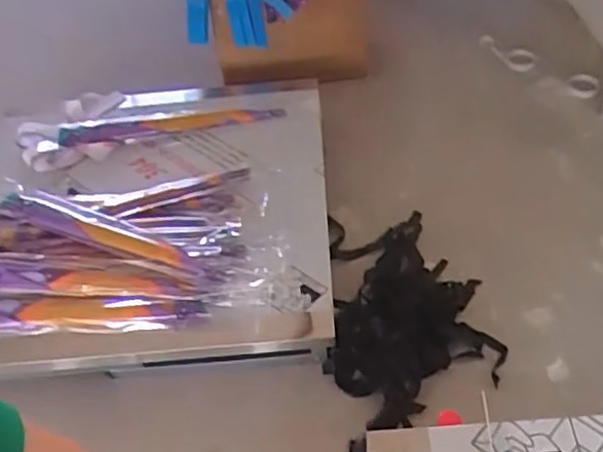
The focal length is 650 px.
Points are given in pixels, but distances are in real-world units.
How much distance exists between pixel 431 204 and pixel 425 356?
0.383 m

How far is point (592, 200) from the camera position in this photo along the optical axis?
1.353 metres

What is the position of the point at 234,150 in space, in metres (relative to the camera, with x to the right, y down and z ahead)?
(-0.143, -0.163, 1.417)

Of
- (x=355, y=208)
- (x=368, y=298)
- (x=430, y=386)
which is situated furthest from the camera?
(x=355, y=208)

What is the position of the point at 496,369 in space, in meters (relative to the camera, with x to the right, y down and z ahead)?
(0.337, 0.248, 1.112)

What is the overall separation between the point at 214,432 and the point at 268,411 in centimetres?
9.5

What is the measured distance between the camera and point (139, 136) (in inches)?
58.05

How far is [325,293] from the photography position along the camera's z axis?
1174mm

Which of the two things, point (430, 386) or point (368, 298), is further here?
point (368, 298)

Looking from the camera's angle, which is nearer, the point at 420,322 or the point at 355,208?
the point at 420,322

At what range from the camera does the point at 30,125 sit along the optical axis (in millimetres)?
1465

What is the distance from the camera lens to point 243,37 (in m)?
1.626

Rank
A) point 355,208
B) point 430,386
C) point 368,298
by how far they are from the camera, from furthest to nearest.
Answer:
point 355,208 → point 368,298 → point 430,386

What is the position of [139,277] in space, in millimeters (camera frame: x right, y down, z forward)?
(-286, 92, 1174)

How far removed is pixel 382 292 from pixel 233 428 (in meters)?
0.373

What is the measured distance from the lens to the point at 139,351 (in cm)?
112.5

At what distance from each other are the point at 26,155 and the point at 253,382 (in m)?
0.713

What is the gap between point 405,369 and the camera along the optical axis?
1.122 metres

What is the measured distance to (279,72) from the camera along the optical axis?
5.313 ft

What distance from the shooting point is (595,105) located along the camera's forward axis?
5.317 ft

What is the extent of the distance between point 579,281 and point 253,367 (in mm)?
657

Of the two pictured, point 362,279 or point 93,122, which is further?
point 93,122

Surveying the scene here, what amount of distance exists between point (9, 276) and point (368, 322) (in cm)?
63.9
